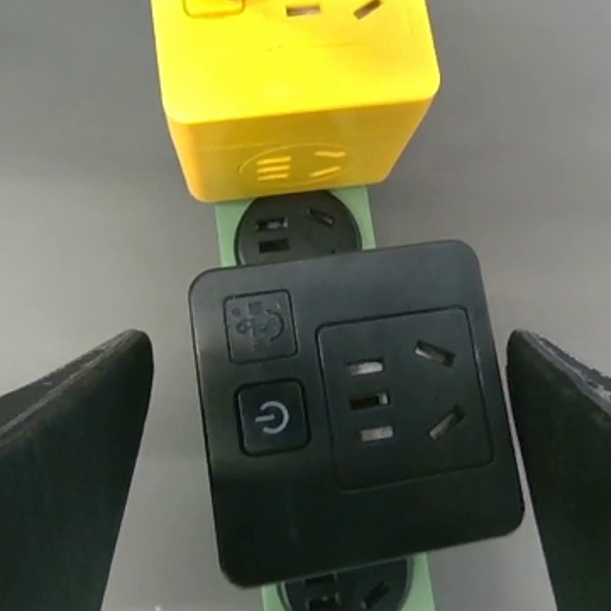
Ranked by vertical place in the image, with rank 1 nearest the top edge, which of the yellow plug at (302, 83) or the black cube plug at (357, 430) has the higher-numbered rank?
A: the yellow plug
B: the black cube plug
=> B
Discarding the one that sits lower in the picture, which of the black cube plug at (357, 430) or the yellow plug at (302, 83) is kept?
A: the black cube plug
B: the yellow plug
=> B
